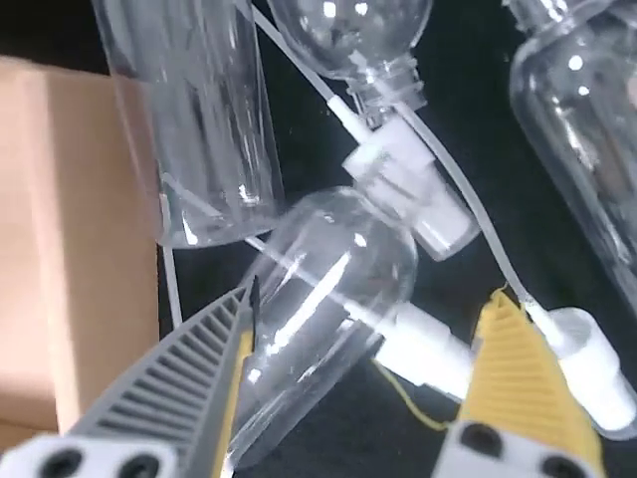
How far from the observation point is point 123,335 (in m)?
0.172

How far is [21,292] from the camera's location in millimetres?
208

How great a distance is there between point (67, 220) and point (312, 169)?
3.25 inches

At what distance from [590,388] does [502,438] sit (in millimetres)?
104

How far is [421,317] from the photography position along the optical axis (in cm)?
16.8

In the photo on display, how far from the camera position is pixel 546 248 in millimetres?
155

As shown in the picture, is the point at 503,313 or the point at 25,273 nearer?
the point at 503,313

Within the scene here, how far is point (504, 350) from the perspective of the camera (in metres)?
0.106

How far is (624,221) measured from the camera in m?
0.145

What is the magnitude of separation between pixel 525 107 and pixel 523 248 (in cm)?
4.7

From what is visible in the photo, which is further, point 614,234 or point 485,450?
point 614,234

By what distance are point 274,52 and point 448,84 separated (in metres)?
0.061

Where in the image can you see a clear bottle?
(327, 278)

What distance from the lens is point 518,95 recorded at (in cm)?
14.5

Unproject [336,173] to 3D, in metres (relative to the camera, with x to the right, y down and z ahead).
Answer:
(0.011, -0.022, 0.166)

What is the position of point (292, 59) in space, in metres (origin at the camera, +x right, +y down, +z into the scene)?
(-0.005, -0.062, 0.161)

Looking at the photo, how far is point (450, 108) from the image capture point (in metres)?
0.153

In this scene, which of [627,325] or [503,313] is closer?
[503,313]

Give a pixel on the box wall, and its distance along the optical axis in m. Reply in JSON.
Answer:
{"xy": [71, 229], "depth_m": 0.139}
